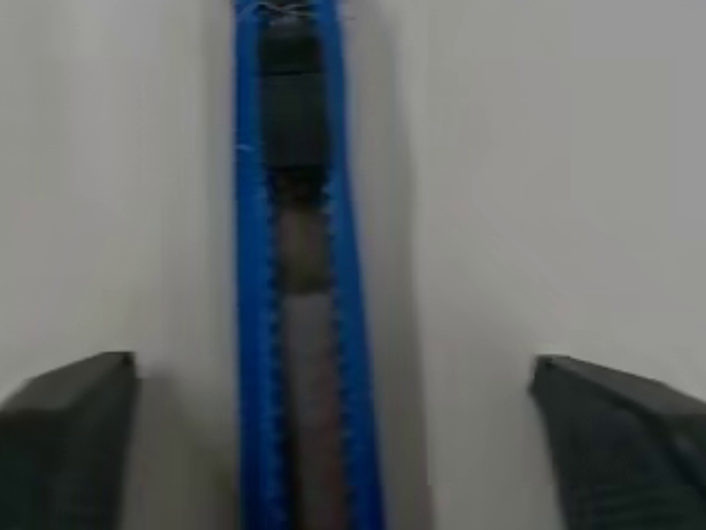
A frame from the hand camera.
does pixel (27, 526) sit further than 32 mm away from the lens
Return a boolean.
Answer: true
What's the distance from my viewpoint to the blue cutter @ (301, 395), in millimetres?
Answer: about 94 mm
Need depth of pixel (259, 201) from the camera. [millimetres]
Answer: about 103 mm
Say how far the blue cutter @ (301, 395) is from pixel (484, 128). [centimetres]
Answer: about 4.3 cm
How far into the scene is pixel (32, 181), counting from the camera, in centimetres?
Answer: about 10.8 cm
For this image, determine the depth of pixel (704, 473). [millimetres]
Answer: about 70 mm
